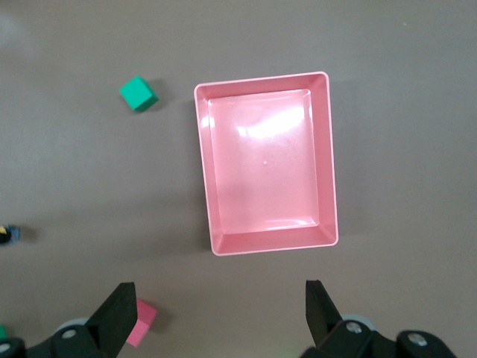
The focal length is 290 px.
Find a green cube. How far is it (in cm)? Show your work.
Location: (139, 96)
Edge pixels: (128, 82), (149, 107)
Size in pixels = sqrt((149 - 128)^2 + (107 - 82)^2) = 33 px
True size: about 6.2 cm
Distance from the camera = focal length * true size / size in pixels = 290 * 6.2 / 33 = 54.5 cm
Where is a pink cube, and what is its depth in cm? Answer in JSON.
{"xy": [146, 313], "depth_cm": 64.8}
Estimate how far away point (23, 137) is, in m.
0.631
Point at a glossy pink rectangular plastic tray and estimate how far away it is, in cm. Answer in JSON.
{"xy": [265, 137], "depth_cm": 62.0}
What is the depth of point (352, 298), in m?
0.664
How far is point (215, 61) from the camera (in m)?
0.604
